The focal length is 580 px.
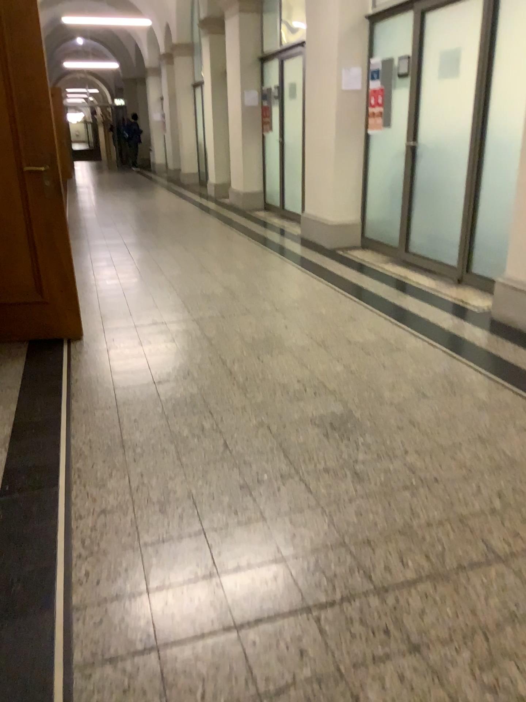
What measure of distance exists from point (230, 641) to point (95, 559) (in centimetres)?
52

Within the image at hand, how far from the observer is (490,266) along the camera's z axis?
453cm

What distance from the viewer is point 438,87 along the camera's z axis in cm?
488

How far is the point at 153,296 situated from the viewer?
14.8ft

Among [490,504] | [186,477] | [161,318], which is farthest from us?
[161,318]

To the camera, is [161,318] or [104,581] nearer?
[104,581]

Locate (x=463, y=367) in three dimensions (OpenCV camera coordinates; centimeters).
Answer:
(108, 13, 312)

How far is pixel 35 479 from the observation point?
2.15 m

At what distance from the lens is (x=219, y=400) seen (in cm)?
278

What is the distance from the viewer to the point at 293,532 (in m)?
1.85

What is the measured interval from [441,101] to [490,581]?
4.30 m

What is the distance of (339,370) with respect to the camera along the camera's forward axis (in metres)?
3.12

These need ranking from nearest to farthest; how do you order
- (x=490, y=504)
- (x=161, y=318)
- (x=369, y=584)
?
(x=369, y=584), (x=490, y=504), (x=161, y=318)

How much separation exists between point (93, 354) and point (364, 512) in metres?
2.02

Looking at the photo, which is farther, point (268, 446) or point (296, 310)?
point (296, 310)

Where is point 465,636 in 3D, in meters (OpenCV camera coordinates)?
(0.51, 0.74, 1.47)

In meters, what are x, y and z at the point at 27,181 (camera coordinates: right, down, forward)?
(-1.32, -0.91, 3.27)

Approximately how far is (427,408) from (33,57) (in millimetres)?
2728

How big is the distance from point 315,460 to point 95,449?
2.91ft

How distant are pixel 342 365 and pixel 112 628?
199 cm

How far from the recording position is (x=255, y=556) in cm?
174

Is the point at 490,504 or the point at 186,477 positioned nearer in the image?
the point at 490,504

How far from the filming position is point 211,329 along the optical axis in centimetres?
378
